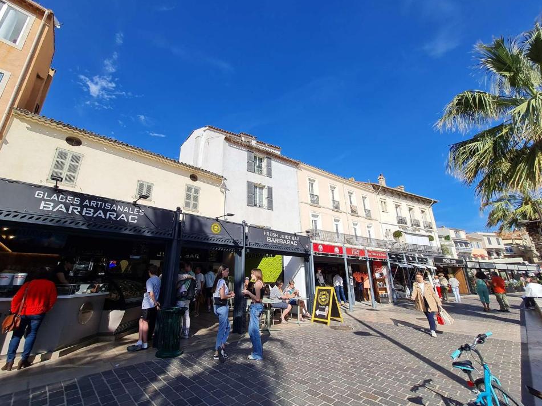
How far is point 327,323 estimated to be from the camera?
8.95 metres

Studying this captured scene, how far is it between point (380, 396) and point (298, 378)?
1.36 meters

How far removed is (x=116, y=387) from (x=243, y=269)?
4621 mm

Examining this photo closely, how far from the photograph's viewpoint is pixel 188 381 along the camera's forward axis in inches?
156

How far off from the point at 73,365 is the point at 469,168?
11.3 m

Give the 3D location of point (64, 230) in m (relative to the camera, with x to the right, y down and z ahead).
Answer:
(-4.91, 0.66, 5.33)

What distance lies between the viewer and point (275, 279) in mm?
13772

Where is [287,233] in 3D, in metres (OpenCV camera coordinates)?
(0.70, 1.35, 10.10)

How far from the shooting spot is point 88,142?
1020cm

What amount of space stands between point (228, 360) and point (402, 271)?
2079cm

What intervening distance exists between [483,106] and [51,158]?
15492 mm

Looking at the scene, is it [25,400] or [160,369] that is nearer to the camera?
[25,400]

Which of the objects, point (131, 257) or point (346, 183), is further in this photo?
point (346, 183)

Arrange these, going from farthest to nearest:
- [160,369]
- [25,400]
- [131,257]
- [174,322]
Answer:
[131,257] > [174,322] > [160,369] > [25,400]

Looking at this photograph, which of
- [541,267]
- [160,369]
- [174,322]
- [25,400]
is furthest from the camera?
[541,267]

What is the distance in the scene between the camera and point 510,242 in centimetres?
4725

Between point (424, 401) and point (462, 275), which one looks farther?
point (462, 275)

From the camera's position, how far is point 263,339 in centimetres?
673

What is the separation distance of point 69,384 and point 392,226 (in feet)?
80.8

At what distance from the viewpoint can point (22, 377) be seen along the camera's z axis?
382 cm

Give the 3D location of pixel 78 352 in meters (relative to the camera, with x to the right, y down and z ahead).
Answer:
(-4.40, 3.42, 5.09)

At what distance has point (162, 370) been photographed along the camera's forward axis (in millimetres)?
4312

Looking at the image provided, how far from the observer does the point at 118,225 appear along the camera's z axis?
5.85 m
